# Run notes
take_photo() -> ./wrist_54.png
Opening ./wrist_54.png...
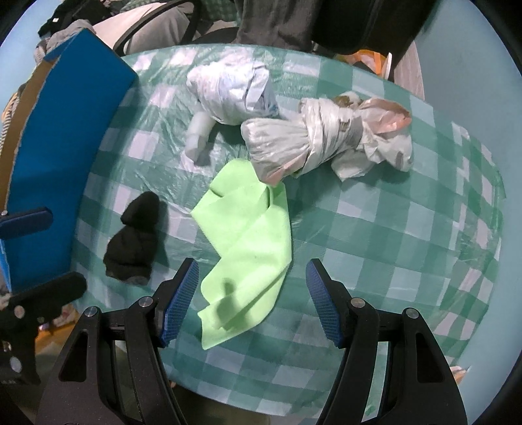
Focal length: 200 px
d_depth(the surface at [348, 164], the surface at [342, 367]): 9.1 cm
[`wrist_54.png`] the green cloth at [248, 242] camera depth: 15.2 cm
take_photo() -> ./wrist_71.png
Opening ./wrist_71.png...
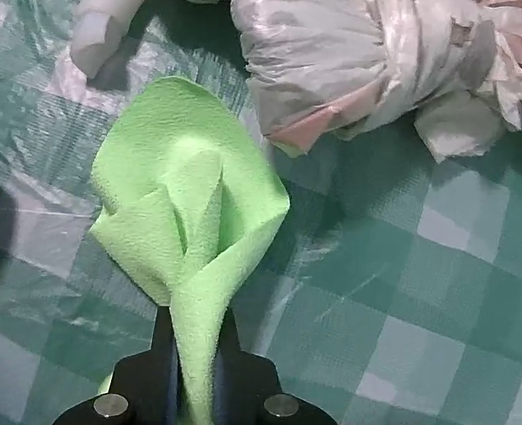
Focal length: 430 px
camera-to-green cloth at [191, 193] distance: 11.7 cm
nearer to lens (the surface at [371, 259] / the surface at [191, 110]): the surface at [191, 110]
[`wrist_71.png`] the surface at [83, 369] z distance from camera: 13.0 cm
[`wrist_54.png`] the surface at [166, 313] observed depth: 6.9 cm
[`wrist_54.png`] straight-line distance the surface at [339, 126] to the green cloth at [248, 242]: 10.5 cm
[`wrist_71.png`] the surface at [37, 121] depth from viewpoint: 13.6 cm
